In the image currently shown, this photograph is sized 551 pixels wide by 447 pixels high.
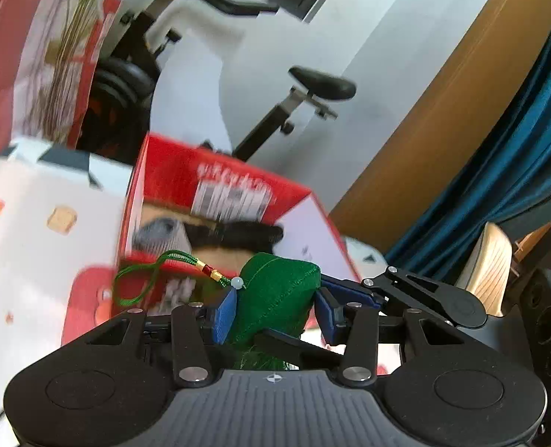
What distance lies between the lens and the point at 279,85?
112.8 cm

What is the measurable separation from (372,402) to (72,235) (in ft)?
1.311

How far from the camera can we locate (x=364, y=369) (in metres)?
0.060

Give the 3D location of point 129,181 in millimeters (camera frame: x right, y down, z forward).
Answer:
(-268, -77, 454)

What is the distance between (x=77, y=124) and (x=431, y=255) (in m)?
1.265

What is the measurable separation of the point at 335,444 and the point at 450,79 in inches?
35.03

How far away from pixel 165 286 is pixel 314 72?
2.867ft

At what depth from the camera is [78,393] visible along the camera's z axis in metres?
0.042

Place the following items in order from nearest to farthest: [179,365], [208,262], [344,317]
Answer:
[179,365]
[344,317]
[208,262]

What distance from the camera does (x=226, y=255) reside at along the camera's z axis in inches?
17.70

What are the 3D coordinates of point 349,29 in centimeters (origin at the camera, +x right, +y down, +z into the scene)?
(33.4, -87.8, 98.9)

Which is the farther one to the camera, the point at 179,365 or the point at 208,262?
the point at 208,262

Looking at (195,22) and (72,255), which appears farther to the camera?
(195,22)

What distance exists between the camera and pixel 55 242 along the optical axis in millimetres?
282

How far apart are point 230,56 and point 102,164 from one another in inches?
32.17

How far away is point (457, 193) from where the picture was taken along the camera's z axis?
0.895 meters

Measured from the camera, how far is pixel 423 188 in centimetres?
86.5

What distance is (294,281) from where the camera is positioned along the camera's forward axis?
0.466ft

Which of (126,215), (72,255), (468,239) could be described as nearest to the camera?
(126,215)

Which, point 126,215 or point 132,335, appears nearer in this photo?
point 132,335

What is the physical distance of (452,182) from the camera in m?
0.887

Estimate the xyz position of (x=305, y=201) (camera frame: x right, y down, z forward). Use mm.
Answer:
(55, -41, 509)

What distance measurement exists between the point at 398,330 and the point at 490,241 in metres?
0.751
